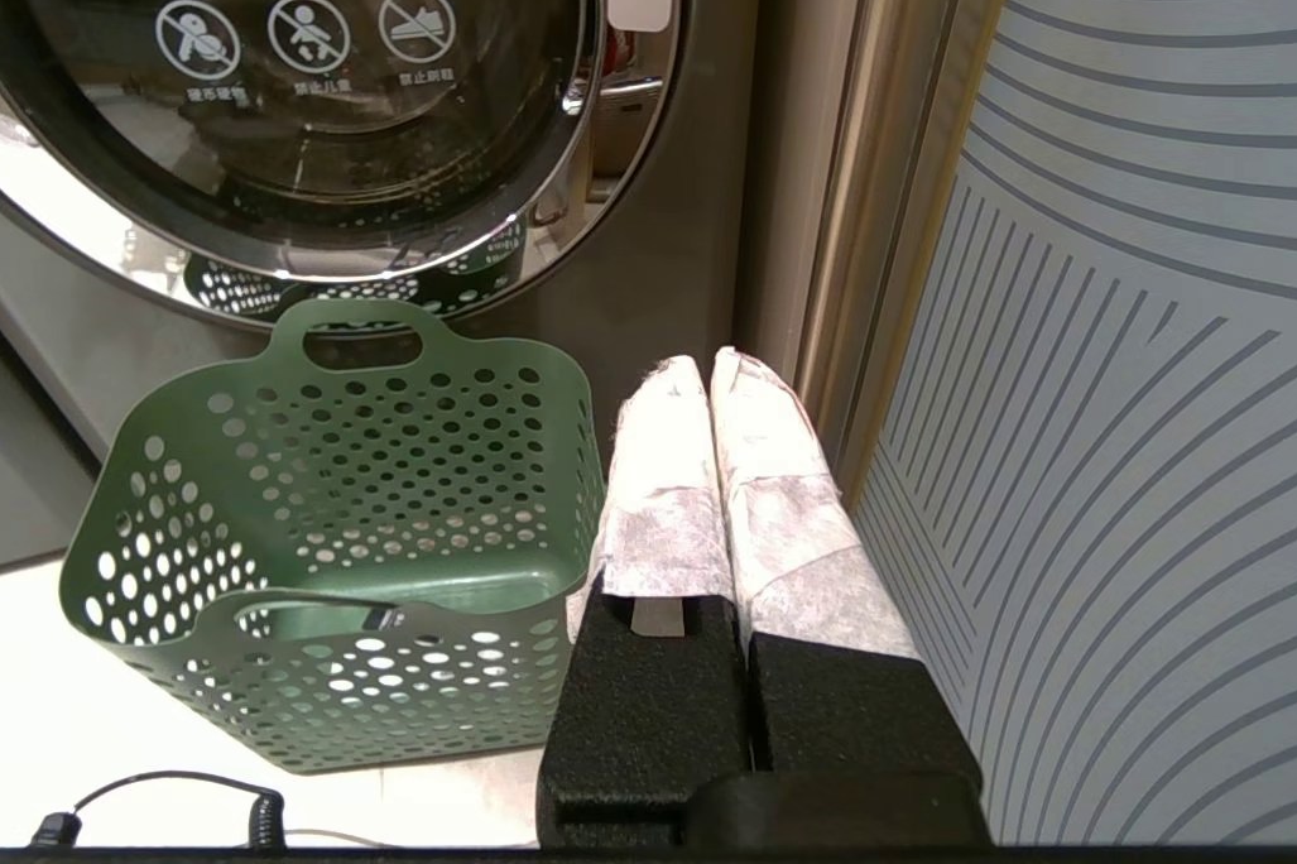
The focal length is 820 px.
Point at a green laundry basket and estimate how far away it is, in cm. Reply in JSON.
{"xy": [325, 565], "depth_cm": 86.4}
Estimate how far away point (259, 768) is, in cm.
75.5
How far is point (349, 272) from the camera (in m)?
0.673
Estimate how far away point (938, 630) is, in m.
0.428
